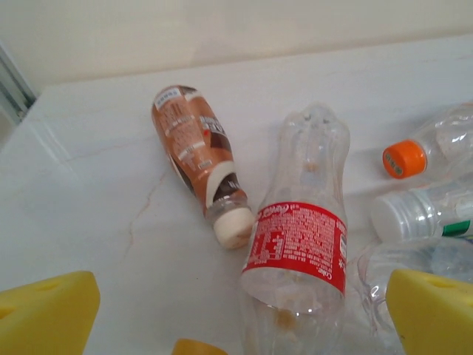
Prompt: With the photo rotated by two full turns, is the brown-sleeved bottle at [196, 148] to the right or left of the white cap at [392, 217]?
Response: Left.

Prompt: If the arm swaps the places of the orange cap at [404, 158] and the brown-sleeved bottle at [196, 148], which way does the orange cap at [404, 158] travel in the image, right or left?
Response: Left.

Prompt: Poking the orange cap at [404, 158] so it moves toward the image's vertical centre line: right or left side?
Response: Right.

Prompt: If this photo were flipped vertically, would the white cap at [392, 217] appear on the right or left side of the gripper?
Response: Right.

